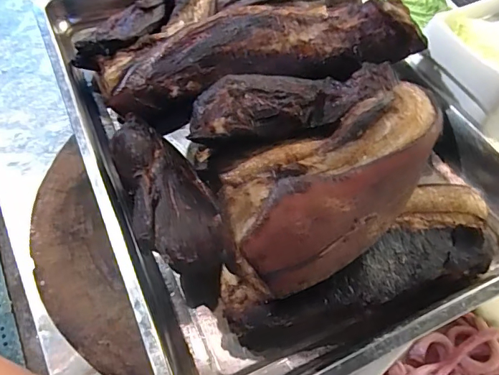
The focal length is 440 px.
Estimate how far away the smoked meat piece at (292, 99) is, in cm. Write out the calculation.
Edge pixels: (193, 104), (393, 87)
True size ≈ 19.4 cm
Apparent size = √((393 − 193)² + (104 − 87)²) = 201 px
Distance from the camera = focal length × true size / apparent size = 440 × 19.4 / 201 = 42.5 cm
